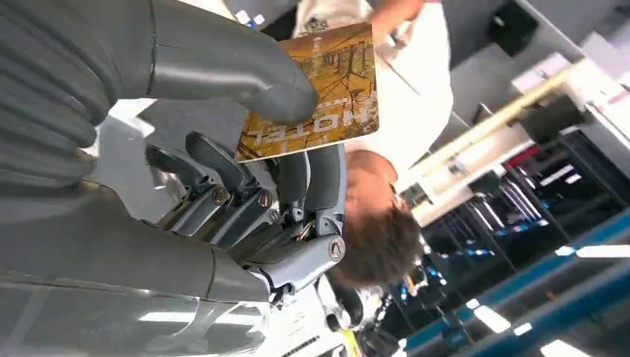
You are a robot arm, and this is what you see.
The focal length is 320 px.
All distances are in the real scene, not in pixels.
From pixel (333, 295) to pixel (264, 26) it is 1.433 metres.
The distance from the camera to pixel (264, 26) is 0.619 metres.
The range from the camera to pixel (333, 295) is 1.709 metres.
